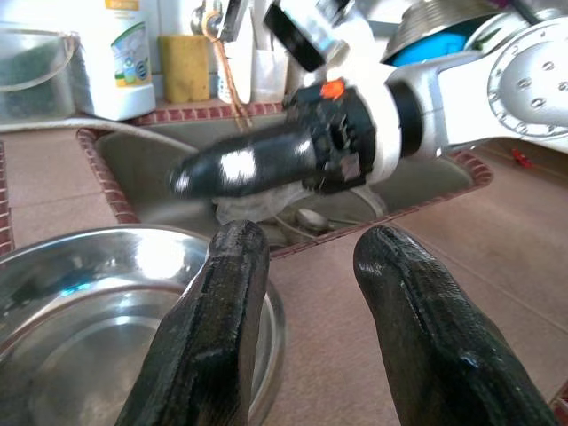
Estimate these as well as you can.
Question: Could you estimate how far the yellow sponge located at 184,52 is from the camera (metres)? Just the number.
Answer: 0.499

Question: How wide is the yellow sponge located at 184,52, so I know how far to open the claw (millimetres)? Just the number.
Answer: 64

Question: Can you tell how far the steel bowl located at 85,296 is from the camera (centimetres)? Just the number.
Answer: 17.8

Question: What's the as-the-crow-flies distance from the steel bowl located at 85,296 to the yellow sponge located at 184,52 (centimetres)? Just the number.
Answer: 41.8

